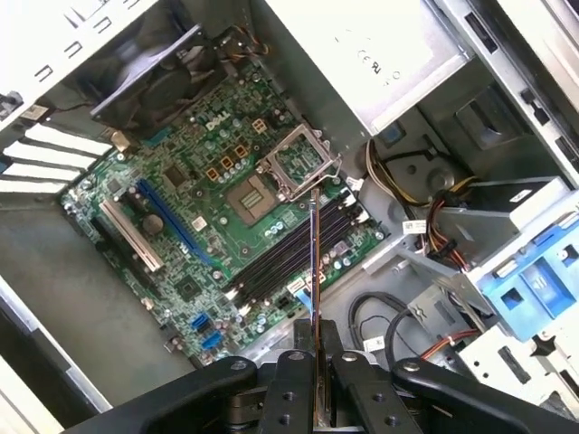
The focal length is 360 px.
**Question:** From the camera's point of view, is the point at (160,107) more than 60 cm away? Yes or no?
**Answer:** No

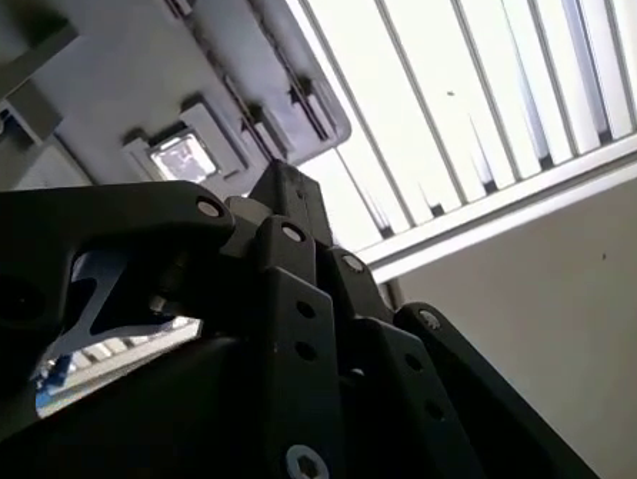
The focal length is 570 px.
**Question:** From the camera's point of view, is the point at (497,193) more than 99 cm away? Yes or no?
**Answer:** No

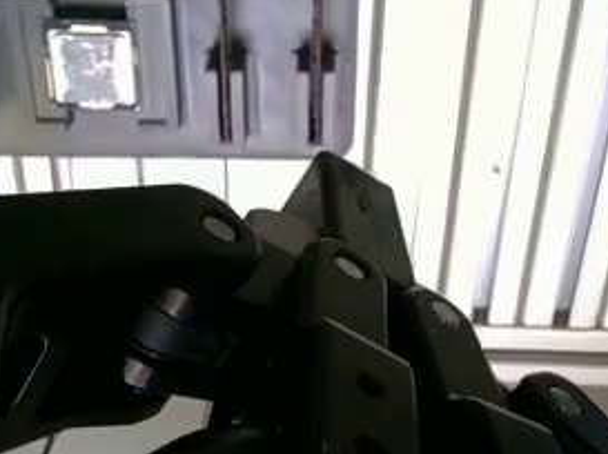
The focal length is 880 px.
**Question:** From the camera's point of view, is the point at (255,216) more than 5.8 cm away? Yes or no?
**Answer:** Yes

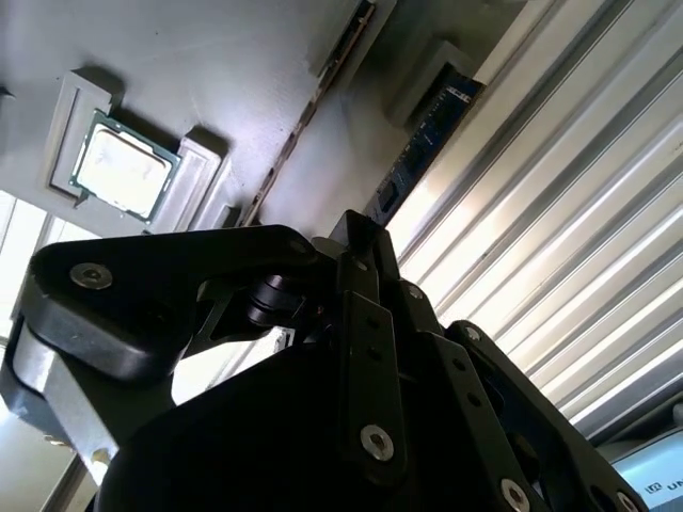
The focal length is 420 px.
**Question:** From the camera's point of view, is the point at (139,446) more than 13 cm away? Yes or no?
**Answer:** No

